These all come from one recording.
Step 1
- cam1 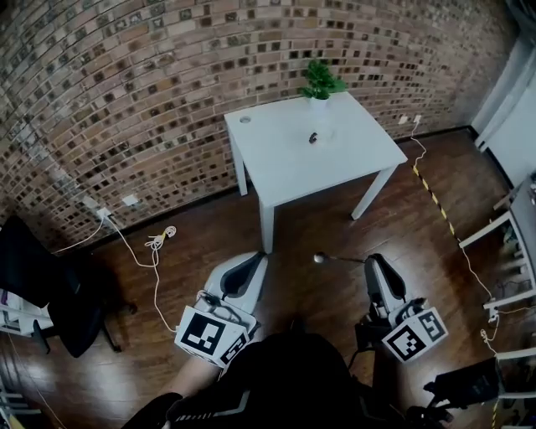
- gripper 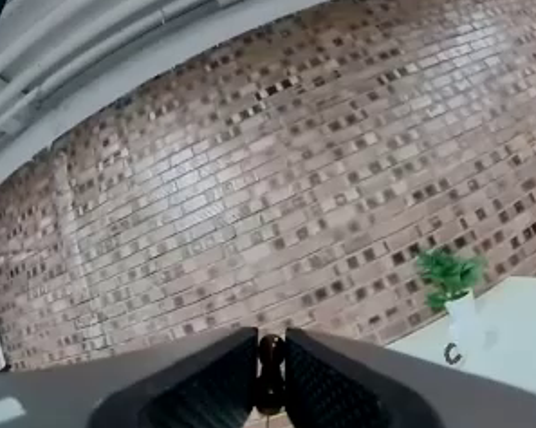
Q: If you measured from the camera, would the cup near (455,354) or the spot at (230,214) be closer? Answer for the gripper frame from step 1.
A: The cup near (455,354)
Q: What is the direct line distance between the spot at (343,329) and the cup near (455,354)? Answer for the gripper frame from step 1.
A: 46.1 cm
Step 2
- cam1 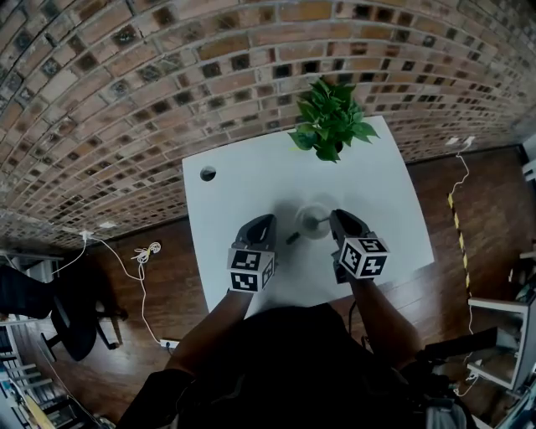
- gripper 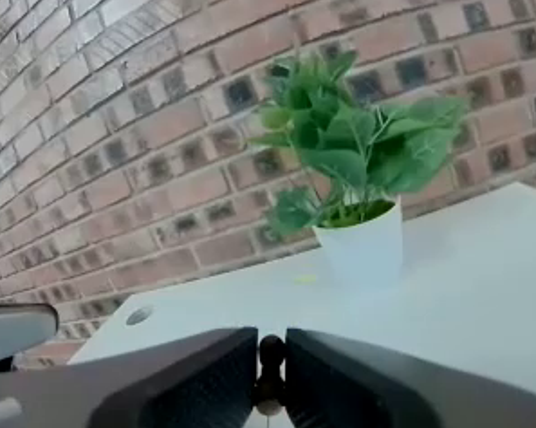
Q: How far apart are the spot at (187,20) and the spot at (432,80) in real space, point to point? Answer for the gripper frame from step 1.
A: 138.2 cm
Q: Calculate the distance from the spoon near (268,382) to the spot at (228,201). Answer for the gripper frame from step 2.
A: 38.2 cm
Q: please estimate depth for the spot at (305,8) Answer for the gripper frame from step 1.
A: 125.1 cm
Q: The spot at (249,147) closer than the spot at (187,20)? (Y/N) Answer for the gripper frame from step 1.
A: Y
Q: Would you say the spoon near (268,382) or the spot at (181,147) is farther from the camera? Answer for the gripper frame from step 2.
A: The spot at (181,147)
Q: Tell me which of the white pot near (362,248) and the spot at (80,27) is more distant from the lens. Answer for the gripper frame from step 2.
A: The spot at (80,27)
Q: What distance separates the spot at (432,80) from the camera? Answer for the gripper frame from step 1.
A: 106.6 cm
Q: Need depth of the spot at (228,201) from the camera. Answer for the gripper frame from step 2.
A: 46.8 cm
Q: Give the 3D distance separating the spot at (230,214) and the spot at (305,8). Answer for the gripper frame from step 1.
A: 118.3 cm
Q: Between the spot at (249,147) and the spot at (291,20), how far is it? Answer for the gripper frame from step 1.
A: 76.4 cm
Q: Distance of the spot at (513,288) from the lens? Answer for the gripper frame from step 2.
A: 21.1 cm
